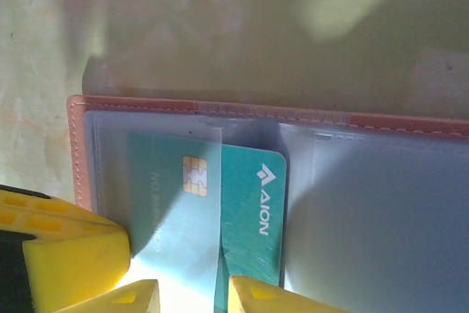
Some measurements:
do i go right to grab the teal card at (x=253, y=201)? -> Yep.
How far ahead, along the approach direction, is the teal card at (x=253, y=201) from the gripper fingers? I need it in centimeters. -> 1.1 centimetres.
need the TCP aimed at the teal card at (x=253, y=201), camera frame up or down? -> Up.
